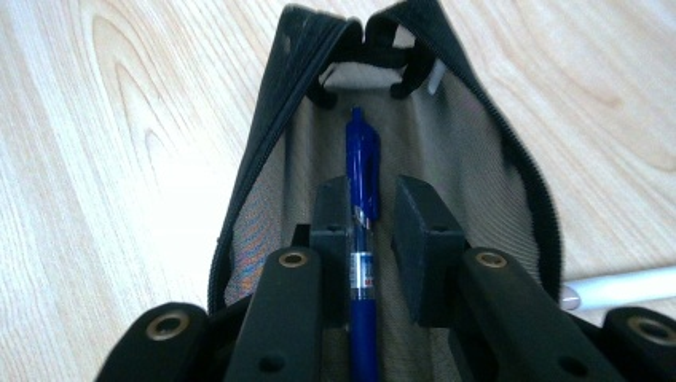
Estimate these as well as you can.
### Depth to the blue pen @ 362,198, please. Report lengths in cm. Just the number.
16.3

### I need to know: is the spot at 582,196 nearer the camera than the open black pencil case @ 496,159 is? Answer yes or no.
no

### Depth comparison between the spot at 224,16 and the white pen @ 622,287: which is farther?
spot at 224,16

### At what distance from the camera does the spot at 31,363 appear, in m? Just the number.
0.158

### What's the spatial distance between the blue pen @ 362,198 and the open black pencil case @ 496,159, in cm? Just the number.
6.4

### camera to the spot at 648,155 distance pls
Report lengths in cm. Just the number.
17.4

